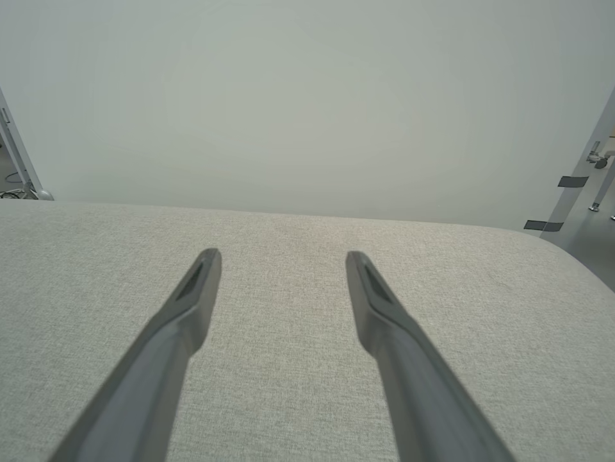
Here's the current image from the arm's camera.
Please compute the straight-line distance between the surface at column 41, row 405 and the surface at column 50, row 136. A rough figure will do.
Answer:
Around 72 centimetres
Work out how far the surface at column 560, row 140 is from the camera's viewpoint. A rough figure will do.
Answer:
Around 56 centimetres
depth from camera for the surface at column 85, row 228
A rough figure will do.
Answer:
Around 39 centimetres
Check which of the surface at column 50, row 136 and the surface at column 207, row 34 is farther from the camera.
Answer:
The surface at column 50, row 136
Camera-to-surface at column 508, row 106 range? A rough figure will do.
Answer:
Around 54 centimetres
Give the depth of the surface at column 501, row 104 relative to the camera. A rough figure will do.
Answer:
Around 54 centimetres
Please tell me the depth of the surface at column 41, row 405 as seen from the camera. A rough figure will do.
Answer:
Around 20 centimetres
